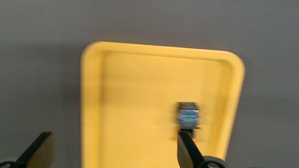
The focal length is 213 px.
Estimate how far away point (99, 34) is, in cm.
36.8
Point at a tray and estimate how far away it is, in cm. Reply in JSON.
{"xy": [113, 97], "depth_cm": 39.7}
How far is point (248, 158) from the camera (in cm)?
40.9
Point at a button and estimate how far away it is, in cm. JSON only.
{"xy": [188, 116], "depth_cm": 36.3}
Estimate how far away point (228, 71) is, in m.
0.363
